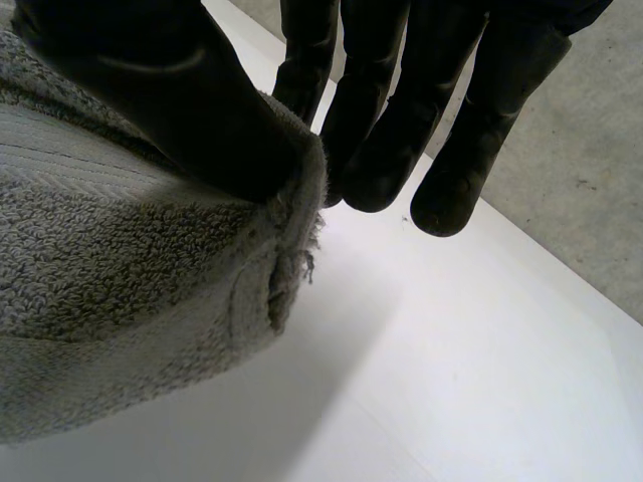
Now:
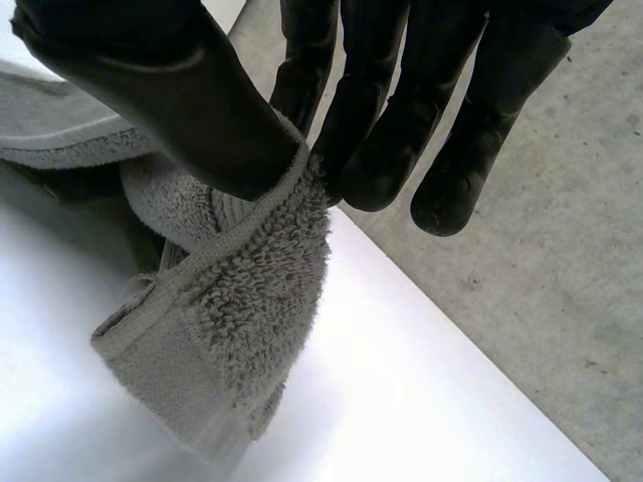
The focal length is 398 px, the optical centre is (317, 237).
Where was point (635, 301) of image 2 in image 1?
[629, 106]
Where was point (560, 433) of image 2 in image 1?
[550, 255]
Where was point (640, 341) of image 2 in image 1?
[632, 149]
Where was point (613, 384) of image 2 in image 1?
[603, 198]
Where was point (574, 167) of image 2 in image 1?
out of view
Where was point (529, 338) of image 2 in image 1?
[519, 168]
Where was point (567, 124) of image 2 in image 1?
out of view
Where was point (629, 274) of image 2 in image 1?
[624, 77]
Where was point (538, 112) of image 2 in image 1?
out of view
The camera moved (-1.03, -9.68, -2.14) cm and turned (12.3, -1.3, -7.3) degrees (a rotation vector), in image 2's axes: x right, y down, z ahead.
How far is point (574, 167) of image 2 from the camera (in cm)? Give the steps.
In image 1: out of view, so can't triangulate
Depth by eye ≈ 58.8 cm
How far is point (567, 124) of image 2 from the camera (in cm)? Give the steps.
In image 1: out of view, so can't triangulate
Depth by eye ≈ 59.1 cm
